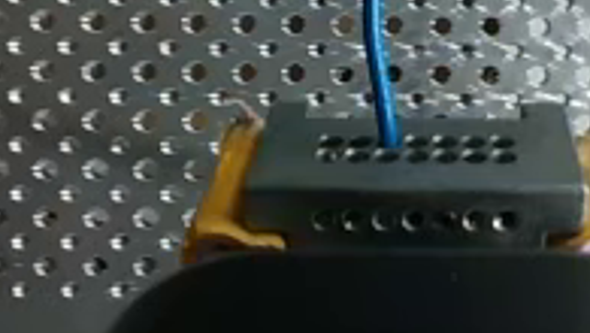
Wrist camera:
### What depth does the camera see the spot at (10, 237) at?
The camera is 0.397 meters from the spot at (10, 237).

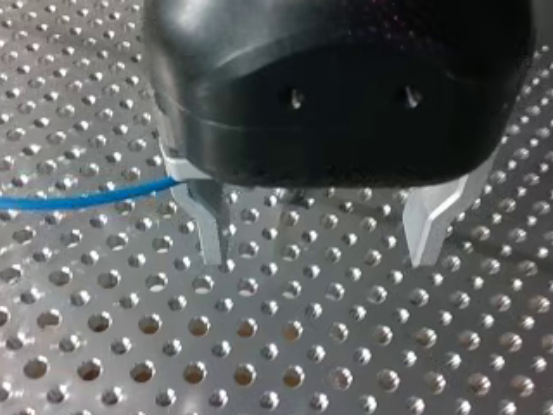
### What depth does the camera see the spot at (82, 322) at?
The camera is 0.217 meters from the spot at (82, 322).

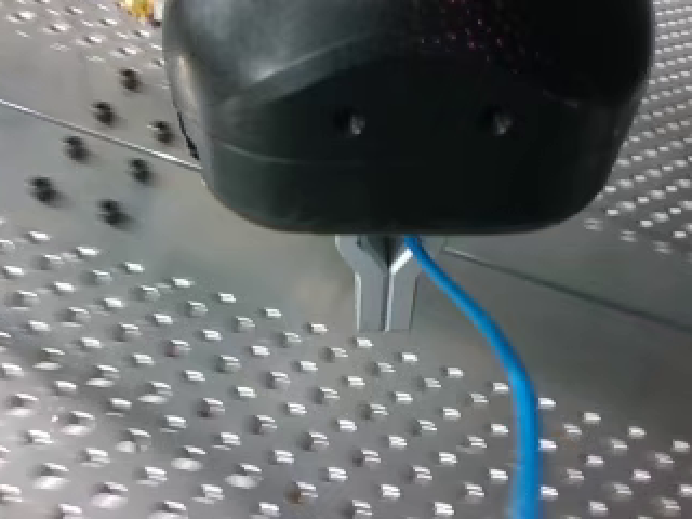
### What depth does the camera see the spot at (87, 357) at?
The camera is 0.244 meters from the spot at (87, 357).

